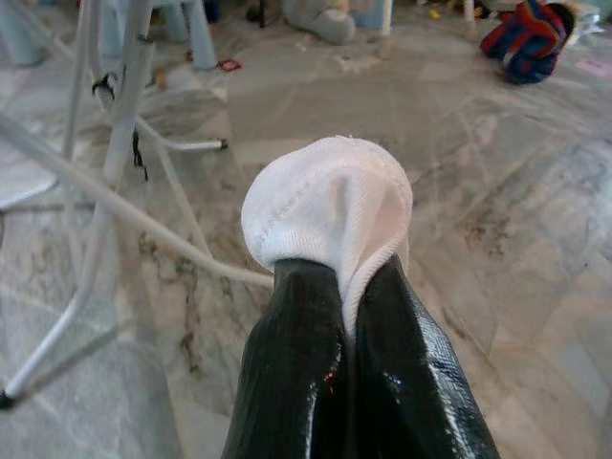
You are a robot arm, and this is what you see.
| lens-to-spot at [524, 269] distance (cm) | 98 |
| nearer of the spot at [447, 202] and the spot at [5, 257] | spot at [5, 257] |
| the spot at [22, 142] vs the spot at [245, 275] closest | spot at [22, 142] |
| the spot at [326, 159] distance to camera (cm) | 8 |
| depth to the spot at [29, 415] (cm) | 70 |
